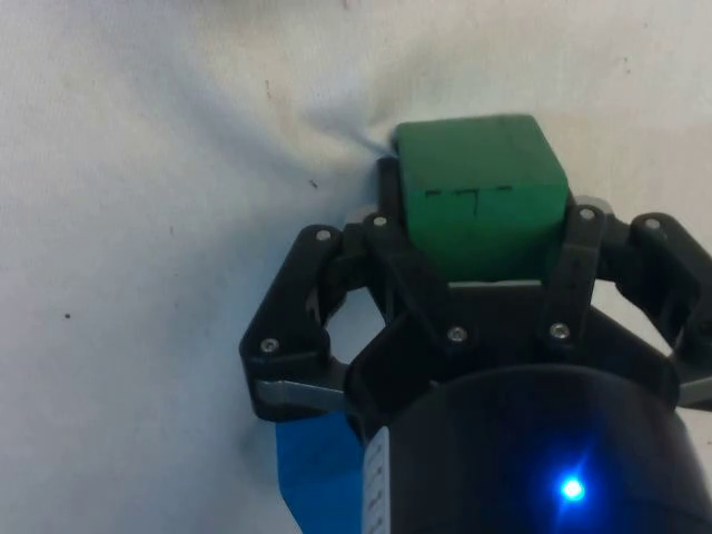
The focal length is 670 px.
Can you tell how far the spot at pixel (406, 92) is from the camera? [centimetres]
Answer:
23.6 cm
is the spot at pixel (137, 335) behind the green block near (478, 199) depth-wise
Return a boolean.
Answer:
true
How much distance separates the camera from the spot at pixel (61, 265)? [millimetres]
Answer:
259 mm
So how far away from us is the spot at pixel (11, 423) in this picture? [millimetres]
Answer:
302 mm
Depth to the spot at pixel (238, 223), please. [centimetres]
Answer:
25.7 cm
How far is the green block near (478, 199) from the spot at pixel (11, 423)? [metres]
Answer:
0.233 m
